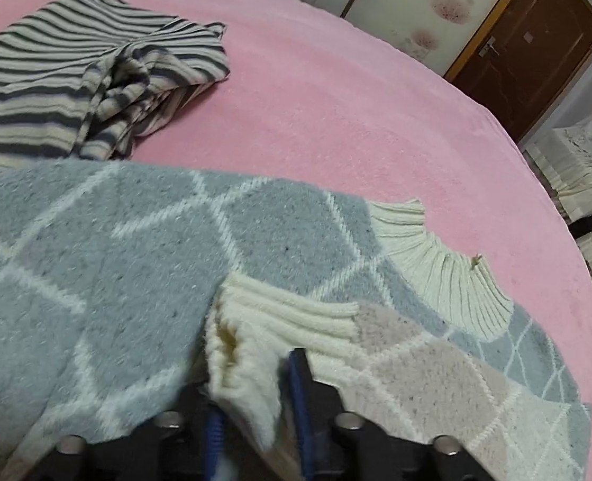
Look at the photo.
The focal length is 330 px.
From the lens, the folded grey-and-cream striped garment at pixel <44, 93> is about 12.3 centimetres away.
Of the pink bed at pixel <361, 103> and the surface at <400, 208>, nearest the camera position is the surface at <400, 208>.
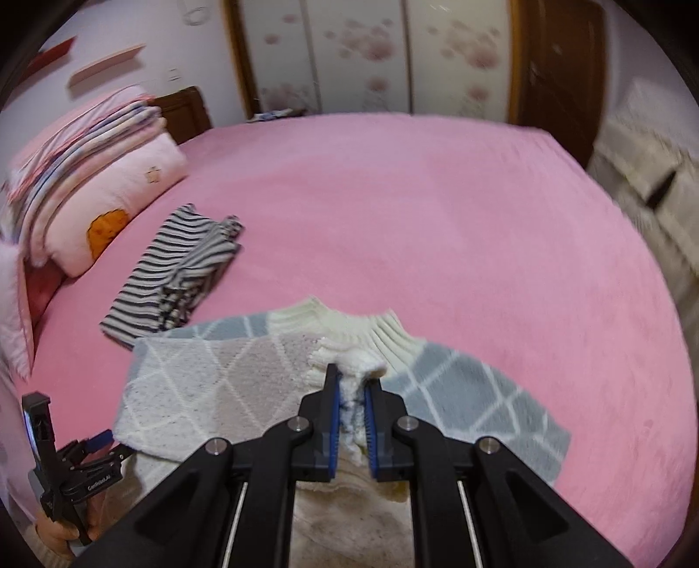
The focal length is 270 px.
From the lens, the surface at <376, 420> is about 8.3 centimetres away.
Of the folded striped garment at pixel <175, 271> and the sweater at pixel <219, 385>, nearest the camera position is the sweater.
